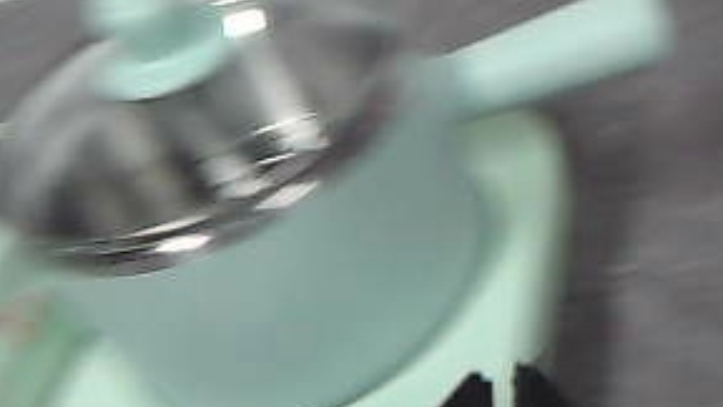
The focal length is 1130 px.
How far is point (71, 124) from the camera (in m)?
0.401
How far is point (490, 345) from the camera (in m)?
0.380
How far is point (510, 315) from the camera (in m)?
0.389
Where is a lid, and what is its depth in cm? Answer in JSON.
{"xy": [222, 91], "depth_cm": 37.5}
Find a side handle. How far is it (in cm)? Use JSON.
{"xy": [608, 33], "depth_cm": 39.1}
